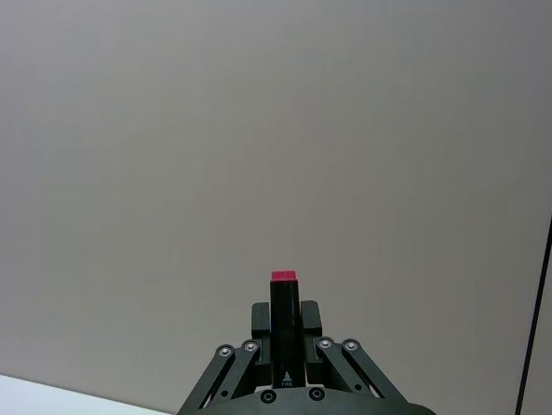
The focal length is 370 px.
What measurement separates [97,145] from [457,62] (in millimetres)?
355

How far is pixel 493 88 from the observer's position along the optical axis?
0.945 feet

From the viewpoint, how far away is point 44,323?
464 millimetres

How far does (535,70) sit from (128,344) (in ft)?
1.612

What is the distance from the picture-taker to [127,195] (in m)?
0.396

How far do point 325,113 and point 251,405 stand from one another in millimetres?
268

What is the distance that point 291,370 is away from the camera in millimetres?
141

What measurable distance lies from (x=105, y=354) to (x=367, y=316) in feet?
1.065

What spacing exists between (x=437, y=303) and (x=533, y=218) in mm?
108

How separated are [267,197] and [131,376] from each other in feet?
0.956

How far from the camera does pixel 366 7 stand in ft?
0.984

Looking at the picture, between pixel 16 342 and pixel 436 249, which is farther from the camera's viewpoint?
pixel 16 342

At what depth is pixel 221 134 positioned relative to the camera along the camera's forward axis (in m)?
0.355

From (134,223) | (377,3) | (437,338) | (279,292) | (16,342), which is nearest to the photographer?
(279,292)

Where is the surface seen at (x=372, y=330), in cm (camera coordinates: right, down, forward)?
(9.5, 12.0, 35.8)

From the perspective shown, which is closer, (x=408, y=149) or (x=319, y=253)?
(x=408, y=149)

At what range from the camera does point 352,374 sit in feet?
0.396

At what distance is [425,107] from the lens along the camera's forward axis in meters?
0.304

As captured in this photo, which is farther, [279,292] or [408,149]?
[408,149]

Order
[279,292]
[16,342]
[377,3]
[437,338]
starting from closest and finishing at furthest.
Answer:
[279,292] → [377,3] → [437,338] → [16,342]

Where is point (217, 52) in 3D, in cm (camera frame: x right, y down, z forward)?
(-5.5, -14.4, 33.9)

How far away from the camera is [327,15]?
12.15 inches

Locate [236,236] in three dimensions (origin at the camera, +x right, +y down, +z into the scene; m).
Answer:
(-0.040, 0.029, 0.374)
